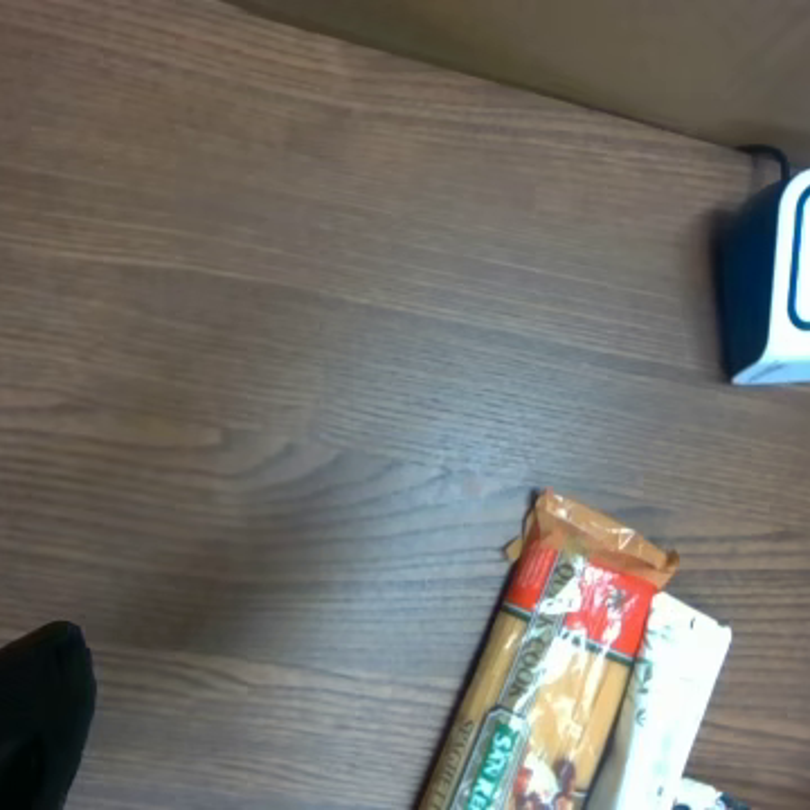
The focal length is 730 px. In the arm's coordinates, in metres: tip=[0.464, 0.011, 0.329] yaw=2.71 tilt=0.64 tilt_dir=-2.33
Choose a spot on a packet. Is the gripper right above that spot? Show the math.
Packet: at (525, 741)
Going straight down, the gripper lands at: (325, 550)
Gap right in the picture ≈ 0.110 m
Gap up in the picture ≈ -0.102 m
Picture right, in the arm's axes = (cos(yaw), sin(yaw)) = (cos(2.71), sin(2.71)) = (-0.908, 0.418)
Picture up, in the arm's axes = (-sin(yaw), cos(yaw)) = (-0.418, -0.908)
Move = gap right * picture right + gap up * picture up = 0.110 * (-0.908, 0.418) + (-0.102) * (-0.418, -0.908) = (-0.057, 0.139) m
Target = tip + move = (0.464, 0.011) + (-0.057, 0.139) = (0.407, 0.150) m
Length of the move = sqrt((-0.057)^2 + 0.139^2) = 0.150 m
Lined up (within 0.02 m)? 0.150 >= 0.02, so no
